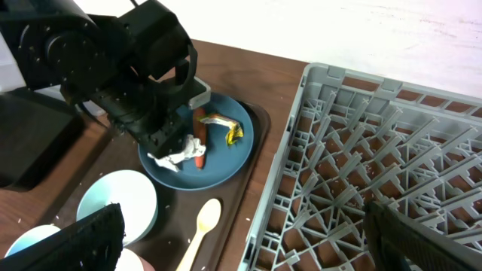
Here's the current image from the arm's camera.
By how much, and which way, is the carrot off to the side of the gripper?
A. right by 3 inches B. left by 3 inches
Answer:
B
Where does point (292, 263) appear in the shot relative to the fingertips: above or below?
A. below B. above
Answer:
A
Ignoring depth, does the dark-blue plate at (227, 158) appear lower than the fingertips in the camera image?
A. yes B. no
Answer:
B
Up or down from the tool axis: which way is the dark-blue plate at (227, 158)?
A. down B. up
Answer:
A
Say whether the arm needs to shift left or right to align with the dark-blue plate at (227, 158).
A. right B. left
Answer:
B
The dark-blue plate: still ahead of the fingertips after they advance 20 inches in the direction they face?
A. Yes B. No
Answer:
B
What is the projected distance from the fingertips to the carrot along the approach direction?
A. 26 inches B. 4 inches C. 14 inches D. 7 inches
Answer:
C
